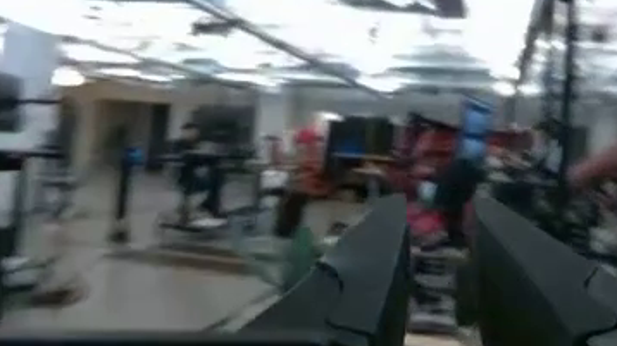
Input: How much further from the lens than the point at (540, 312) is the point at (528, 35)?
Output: Approximately 4.28 meters
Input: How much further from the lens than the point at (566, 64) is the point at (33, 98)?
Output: Approximately 2.76 meters
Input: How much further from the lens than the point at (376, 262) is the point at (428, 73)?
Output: Approximately 5.06 meters
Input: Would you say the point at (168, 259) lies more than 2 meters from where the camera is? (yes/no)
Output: Yes
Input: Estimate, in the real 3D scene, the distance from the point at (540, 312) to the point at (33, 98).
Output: Approximately 5.16 meters
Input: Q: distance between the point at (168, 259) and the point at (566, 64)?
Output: Approximately 3.59 meters
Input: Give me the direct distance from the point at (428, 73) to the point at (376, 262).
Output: Approximately 5.27 meters
